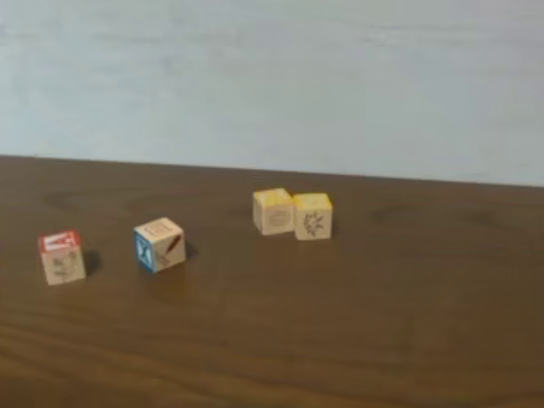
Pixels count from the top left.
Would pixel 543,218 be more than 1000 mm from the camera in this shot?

no

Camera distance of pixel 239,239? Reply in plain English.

I'd say 485 mm.

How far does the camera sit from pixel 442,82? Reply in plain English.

The depth is 539 mm.

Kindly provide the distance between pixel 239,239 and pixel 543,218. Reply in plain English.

About 279 mm, straight-line.

